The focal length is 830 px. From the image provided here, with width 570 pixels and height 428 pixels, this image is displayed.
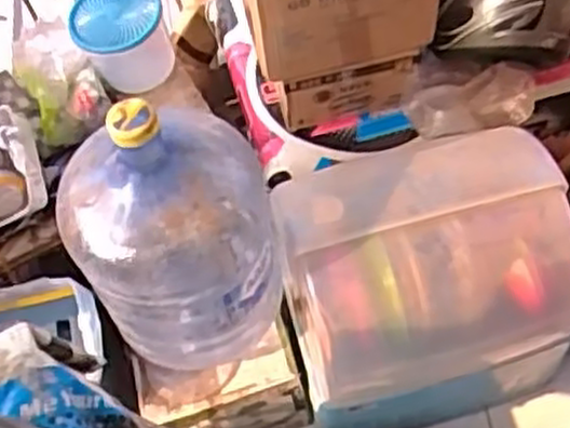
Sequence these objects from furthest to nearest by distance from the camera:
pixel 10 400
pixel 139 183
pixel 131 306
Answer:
1. pixel 131 306
2. pixel 139 183
3. pixel 10 400

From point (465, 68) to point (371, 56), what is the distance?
0.528 feet

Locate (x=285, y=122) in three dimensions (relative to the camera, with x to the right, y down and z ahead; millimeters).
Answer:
(1, -153, 1388)

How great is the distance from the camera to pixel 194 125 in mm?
1081

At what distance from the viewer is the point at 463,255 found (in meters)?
1.244

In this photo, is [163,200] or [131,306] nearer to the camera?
[163,200]

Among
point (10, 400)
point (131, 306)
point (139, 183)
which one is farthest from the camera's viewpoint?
point (131, 306)

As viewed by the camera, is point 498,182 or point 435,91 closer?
point 498,182

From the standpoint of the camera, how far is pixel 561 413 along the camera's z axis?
1.477m

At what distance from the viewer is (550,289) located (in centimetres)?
121.8

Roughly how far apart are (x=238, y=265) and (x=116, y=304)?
17.1 cm

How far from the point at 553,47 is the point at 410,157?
28.4 cm

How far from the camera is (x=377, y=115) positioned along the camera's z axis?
139.0 cm

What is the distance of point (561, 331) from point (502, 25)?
18.56 inches

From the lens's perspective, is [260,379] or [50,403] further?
[260,379]

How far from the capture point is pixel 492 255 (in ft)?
3.936

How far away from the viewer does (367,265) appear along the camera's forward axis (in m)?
1.168

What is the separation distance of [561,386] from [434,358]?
1.230 feet

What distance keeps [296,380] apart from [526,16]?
64.7cm

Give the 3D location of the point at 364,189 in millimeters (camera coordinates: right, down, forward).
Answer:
(122, -37, 1263)

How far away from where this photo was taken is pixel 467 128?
131.8cm

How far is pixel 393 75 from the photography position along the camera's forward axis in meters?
1.321

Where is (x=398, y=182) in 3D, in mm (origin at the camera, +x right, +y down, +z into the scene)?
(165, -46, 1197)
